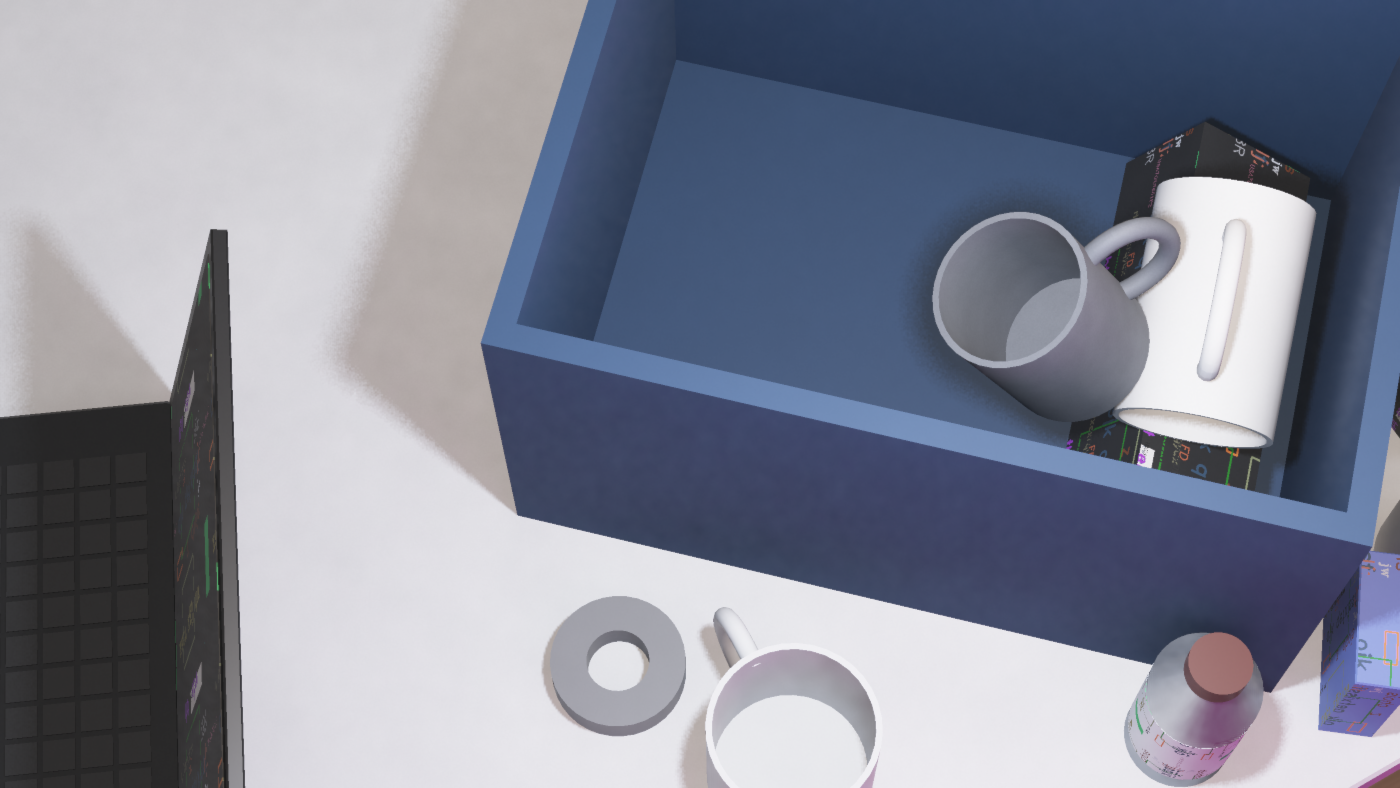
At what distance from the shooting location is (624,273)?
4.543 feet

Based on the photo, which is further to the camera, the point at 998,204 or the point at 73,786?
the point at 998,204

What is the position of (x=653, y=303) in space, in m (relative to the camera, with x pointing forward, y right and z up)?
(1.377, -0.025, 0.049)

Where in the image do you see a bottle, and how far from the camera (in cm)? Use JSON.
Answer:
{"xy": [1193, 708], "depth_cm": 118.4}

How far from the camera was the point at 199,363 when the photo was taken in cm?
120.5

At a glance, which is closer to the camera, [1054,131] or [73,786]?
[73,786]

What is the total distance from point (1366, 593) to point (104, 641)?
0.632 metres

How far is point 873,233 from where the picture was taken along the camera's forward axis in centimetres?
139.3

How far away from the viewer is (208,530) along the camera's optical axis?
1153 millimetres

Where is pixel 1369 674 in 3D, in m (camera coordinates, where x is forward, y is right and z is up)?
(1.208, 0.320, -0.134)

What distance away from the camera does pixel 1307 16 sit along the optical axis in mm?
1246

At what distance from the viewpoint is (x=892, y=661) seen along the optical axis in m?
1.299

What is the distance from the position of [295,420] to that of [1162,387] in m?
0.467

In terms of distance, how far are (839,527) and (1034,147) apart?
299 millimetres

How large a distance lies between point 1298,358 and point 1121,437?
0.156m

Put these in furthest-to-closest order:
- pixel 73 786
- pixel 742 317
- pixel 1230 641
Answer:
1. pixel 742 317
2. pixel 73 786
3. pixel 1230 641

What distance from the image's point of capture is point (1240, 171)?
131.5 cm

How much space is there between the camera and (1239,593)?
1.177m
